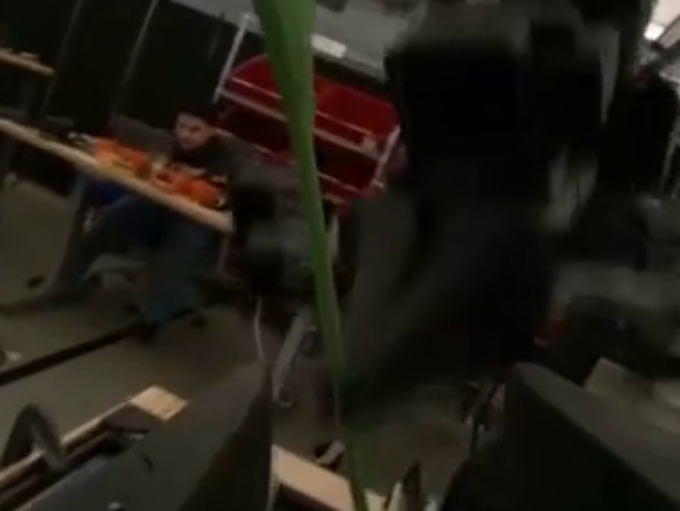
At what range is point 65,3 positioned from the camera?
428.4cm

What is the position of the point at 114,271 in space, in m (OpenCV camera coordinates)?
(-1.287, 0.091, 3.846)

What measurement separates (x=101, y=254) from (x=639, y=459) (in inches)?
144.07

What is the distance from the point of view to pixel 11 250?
3.709 metres

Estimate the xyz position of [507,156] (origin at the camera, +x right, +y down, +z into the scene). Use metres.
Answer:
(0.055, -0.033, 0.224)

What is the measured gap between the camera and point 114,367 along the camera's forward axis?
2898 millimetres

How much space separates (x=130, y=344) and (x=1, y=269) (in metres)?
0.820

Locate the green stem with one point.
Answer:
[314,208]

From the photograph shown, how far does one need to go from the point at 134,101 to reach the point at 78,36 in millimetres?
542

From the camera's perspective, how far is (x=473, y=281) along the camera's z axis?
0.202m

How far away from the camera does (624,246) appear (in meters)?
0.212

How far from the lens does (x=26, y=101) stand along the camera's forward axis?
13.339 ft

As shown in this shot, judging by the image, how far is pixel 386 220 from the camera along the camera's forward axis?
0.723ft

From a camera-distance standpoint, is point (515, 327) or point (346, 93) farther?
point (346, 93)

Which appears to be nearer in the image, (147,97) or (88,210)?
(88,210)

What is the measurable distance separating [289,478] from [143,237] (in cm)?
302.6

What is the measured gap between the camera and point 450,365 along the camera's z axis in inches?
7.91

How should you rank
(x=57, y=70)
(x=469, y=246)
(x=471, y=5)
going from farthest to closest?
(x=57, y=70) > (x=471, y=5) > (x=469, y=246)
